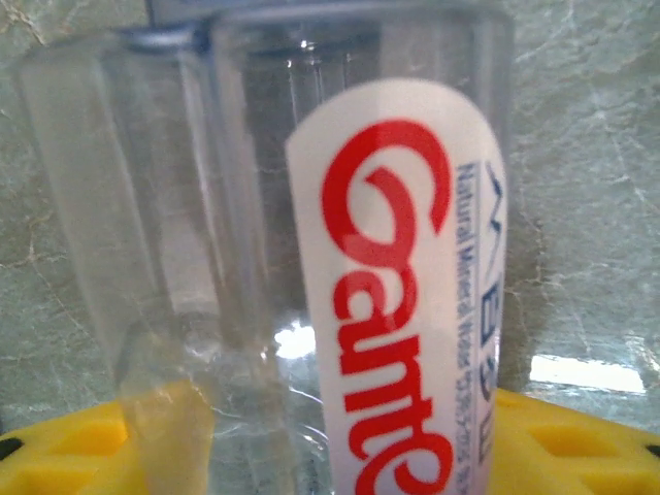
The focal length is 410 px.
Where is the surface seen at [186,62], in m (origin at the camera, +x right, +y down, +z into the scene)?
(-0.026, -0.035, 0.075)

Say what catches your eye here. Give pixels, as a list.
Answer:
- clear bottle (392, 310)

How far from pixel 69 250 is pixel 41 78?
4.0 centimetres

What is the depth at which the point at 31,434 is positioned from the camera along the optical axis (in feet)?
0.215

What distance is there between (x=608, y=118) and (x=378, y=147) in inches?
2.03

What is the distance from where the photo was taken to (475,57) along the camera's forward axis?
7.0 centimetres

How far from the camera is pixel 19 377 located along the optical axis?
0.121 meters

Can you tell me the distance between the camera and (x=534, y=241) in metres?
0.082

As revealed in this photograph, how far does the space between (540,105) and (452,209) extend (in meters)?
0.038

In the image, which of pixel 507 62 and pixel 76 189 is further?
pixel 76 189

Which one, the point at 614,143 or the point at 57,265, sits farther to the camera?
the point at 57,265

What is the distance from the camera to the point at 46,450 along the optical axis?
61 mm

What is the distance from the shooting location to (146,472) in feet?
0.201

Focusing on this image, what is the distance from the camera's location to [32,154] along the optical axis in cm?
9.3

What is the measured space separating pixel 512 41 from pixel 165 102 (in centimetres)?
6.4

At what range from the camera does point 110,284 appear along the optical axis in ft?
0.329

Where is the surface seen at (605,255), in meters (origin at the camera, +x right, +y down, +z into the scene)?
(0.056, 0.001, 0.080)
